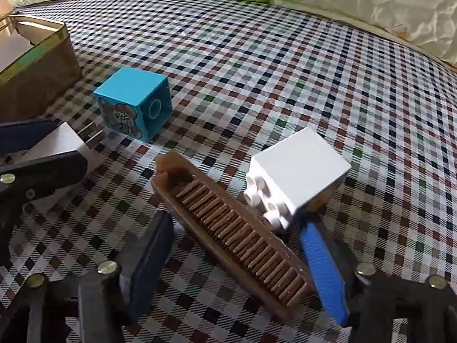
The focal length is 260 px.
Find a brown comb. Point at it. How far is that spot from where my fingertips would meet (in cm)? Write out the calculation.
Where the fingertips would meet: at (237, 220), depth: about 12.9 cm
Brown comb: at (245, 246), depth: about 10.6 cm
Ahead = object depth - fingertip depth = 10.6 - 12.9 = -2.3 cm
Right of the fingertips: about 0.3 cm
Down from the fingertips: about 0.5 cm
Distance = sqrt(ahead^2 + right^2 + down^2) = sqrt((-2.3)^2 + 0.3^2 + 0.5^2) = 2.4 cm
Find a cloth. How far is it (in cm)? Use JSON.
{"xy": [452, 192], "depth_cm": 13.9}
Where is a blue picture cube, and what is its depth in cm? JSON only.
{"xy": [134, 100], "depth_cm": 13.6}
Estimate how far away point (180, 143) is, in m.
0.158
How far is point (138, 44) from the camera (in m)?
0.236
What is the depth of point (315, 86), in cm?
20.1
